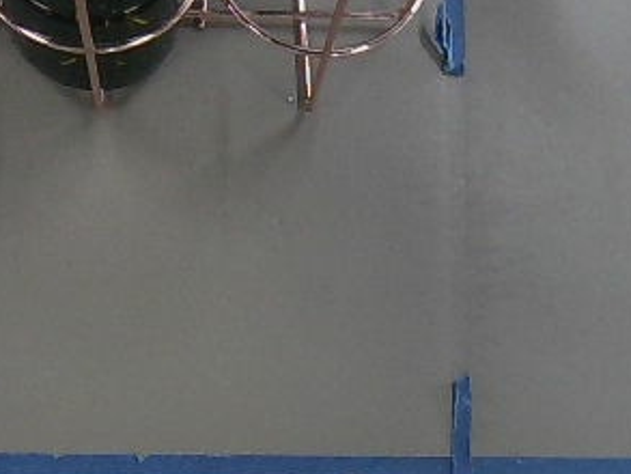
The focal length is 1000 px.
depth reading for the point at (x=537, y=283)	44 centimeters
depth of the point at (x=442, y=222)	44 centimeters
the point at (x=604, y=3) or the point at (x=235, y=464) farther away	The point at (x=604, y=3)
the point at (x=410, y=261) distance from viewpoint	44 centimeters
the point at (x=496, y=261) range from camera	44 centimeters
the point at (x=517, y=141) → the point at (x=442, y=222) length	5 centimeters
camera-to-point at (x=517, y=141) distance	46 centimeters
